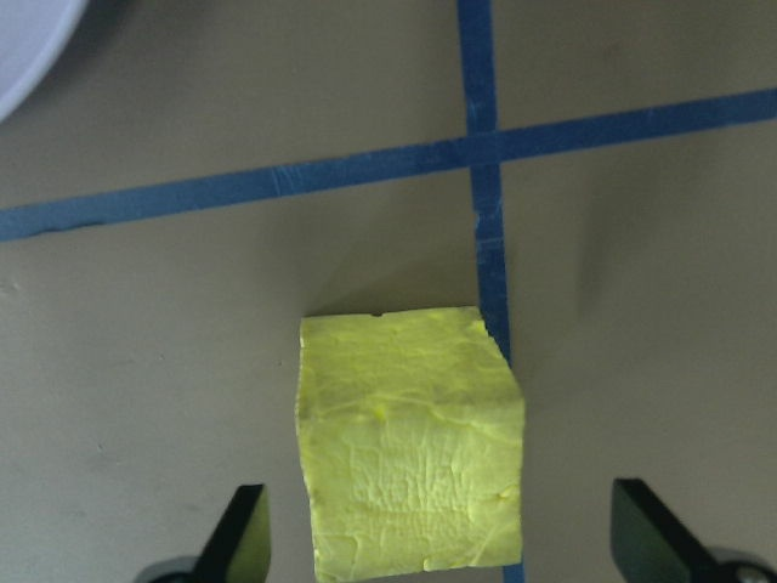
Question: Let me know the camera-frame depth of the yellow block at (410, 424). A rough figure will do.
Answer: 14 centimetres

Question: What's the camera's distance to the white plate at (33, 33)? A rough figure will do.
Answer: 14 centimetres

